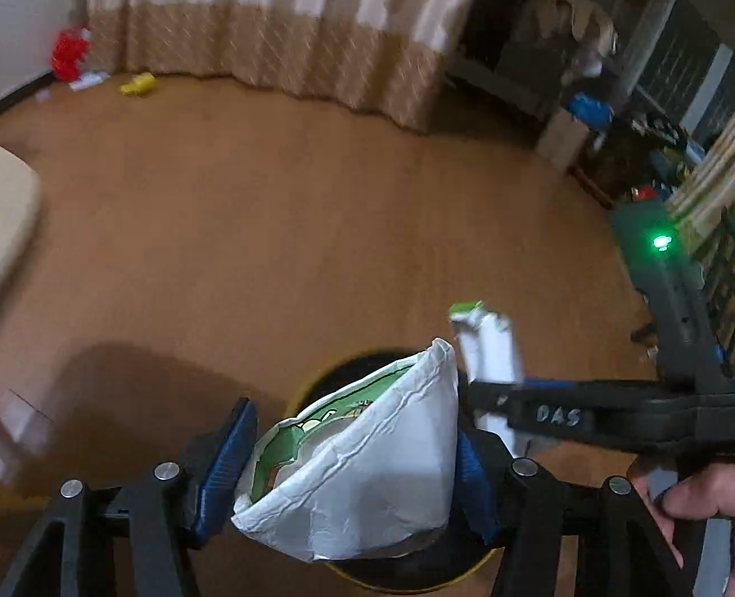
What's the distance to the crumpled white paper wrapper at column 358, row 485 from the camera position?
A: 0.012 m
B: 0.076 m
C: 0.041 m
D: 0.023 m
Answer: B
Find the depth of the curtain at column 285, row 17.
A: 1.047 m
B: 0.619 m
Answer: A
The crumpled white paper wrapper at column 358, row 485 and the curtain at column 285, row 17: distance?
A: 0.199 m
B: 1.576 m
C: 0.790 m
D: 0.396 m
Answer: B
Next: depth of the point at column 352, row 105 minus depth of the point at column 309, row 585.
A: 1.383 m
B: 0.500 m
C: 0.702 m
D: 0.985 m
Answer: D
Say the depth of the point at column 394, row 582.
A: 0.209 m
B: 0.114 m
C: 0.062 m
D: 0.034 m
Answer: A
